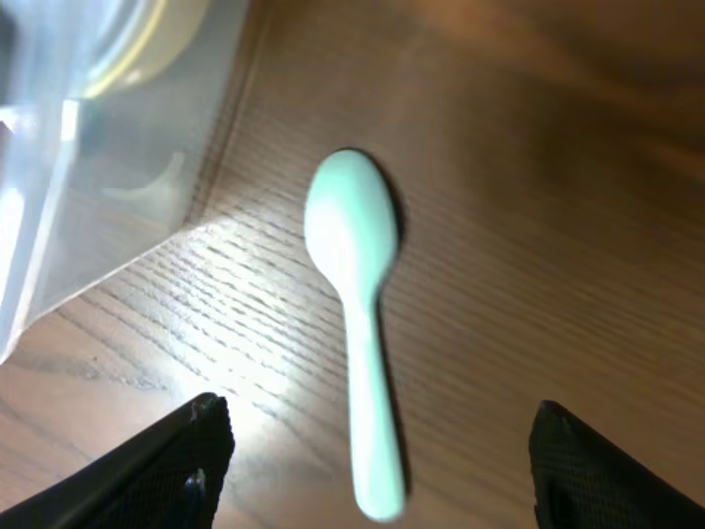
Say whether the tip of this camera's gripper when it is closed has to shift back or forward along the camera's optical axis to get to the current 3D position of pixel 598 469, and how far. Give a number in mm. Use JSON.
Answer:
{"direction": "back", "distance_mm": 29}

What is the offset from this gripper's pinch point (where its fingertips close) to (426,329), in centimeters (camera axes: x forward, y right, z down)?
(9.5, 2.5, -0.8)

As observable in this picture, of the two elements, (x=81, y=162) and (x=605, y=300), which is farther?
(x=81, y=162)

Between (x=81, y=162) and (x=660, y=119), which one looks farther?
(x=81, y=162)

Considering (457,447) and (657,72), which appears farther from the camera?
(457,447)

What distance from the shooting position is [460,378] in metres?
0.19

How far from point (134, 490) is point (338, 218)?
0.12 metres

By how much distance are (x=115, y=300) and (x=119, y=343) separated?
0.067ft

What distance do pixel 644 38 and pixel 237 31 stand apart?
0.14 m

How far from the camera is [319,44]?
0.550ft

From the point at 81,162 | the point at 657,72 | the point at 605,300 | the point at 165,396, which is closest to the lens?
the point at 657,72

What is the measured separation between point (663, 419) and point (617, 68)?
0.442ft

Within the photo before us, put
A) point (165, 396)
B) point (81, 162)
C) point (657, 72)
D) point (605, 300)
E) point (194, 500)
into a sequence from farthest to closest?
point (165, 396) → point (81, 162) → point (605, 300) → point (657, 72) → point (194, 500)

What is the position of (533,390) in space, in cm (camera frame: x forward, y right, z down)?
(18.9, 7.3, 5.1)

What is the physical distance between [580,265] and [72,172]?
0.20m

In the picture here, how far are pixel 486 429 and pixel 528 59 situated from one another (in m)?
0.14

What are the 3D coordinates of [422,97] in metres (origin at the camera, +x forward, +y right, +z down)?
(0.166, 0.025, -0.059)

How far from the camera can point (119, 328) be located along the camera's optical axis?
0.21m

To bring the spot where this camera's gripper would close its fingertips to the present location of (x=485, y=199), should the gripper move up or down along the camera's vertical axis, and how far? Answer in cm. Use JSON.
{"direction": "up", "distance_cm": 5.8}

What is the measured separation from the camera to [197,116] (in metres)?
0.18

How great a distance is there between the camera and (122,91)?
0.604ft

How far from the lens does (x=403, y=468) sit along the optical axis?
8.22 inches

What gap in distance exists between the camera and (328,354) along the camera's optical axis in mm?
200

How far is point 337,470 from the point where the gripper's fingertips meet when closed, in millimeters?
135

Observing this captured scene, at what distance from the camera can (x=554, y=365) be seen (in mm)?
184

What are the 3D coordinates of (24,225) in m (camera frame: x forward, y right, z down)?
(0.208, -0.140, -0.017)

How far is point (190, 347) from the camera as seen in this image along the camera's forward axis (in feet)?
0.69
